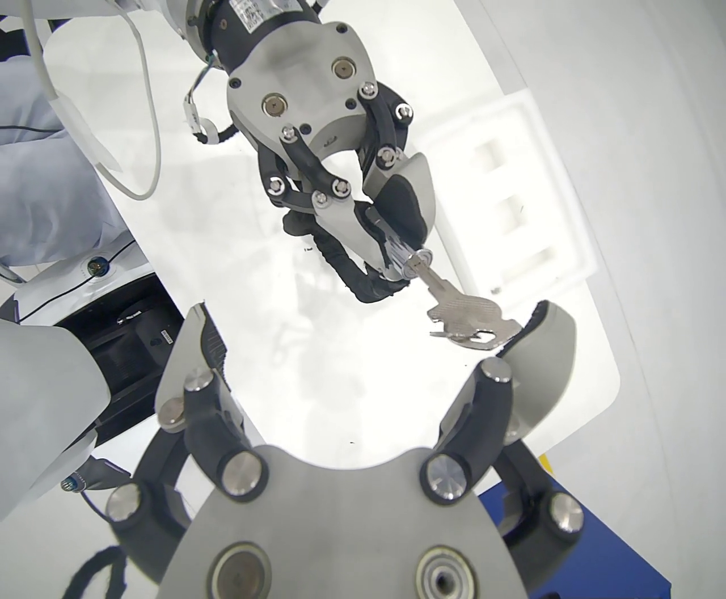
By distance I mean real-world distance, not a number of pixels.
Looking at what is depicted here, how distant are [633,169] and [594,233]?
1.230 ft

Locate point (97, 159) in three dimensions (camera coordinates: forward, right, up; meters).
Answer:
(0.363, -0.367, 0.186)

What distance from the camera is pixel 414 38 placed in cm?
39.4

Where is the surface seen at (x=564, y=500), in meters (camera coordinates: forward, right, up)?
(0.064, 0.054, -0.054)

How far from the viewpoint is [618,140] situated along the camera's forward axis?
1.08 metres

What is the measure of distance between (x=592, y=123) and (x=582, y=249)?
1.13 metres

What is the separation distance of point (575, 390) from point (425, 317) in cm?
33.2

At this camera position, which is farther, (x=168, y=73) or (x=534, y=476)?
(x=168, y=73)

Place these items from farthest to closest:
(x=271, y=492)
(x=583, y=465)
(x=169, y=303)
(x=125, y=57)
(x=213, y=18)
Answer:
(x=583, y=465) > (x=169, y=303) > (x=125, y=57) > (x=213, y=18) > (x=271, y=492)

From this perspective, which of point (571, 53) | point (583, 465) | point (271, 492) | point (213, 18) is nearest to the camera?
point (271, 492)

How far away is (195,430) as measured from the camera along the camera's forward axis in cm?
7.1

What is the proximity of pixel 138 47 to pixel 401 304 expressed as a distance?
0.54m

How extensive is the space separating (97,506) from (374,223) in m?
1.65

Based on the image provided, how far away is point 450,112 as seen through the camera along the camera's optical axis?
40.8 centimetres

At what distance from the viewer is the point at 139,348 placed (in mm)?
698

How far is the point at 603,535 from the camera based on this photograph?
14.11 inches

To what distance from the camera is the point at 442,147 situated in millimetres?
375

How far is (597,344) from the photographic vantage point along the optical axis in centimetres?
47.2

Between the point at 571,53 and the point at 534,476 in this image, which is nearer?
the point at 534,476

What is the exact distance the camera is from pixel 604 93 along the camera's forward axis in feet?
3.46

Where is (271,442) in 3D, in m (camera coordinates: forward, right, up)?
(0.422, -0.131, -0.242)

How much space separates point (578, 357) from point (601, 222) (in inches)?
39.46

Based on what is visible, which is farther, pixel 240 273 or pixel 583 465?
pixel 583 465
